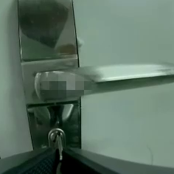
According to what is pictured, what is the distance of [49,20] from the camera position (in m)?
0.108

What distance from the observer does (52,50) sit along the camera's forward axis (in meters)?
0.111

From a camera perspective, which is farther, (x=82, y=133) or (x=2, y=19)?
(x=82, y=133)

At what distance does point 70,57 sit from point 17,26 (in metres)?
0.072

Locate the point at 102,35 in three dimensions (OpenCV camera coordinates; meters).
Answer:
(0.022, -0.066, 0.139)

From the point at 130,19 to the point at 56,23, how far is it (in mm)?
108

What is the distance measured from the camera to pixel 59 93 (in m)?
0.122

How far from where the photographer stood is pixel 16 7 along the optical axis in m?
0.097

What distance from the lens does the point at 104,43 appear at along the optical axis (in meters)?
0.141

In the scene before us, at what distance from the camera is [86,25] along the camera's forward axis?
131 millimetres

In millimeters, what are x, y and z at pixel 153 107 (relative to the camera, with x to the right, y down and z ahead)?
(112, 32, 182)

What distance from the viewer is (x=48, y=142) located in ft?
0.400

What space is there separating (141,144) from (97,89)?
13.4 centimetres

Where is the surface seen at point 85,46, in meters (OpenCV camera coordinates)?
(0.000, -0.049, 0.134)

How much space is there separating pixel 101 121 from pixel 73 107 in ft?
0.160

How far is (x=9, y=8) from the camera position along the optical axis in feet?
0.310

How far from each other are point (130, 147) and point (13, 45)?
0.227 m

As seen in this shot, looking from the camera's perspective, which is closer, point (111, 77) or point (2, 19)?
point (2, 19)

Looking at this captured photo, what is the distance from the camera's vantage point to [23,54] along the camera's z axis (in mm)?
101

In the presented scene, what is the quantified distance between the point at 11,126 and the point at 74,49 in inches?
4.77

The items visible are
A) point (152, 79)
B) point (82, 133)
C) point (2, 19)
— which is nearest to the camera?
point (2, 19)

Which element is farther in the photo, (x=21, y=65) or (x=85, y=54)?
(x=85, y=54)

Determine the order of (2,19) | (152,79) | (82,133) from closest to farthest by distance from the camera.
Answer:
(2,19), (82,133), (152,79)
